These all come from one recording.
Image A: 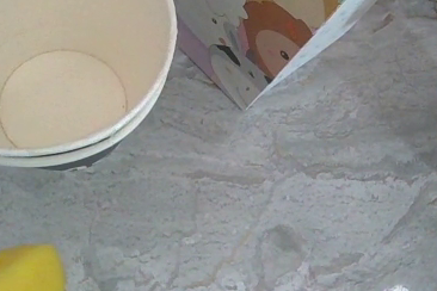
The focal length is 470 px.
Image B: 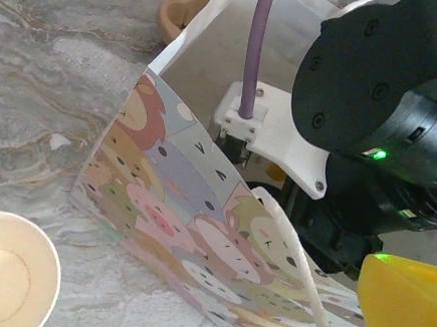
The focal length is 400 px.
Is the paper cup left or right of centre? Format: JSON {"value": "left"}
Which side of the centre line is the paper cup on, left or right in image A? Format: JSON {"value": "left"}
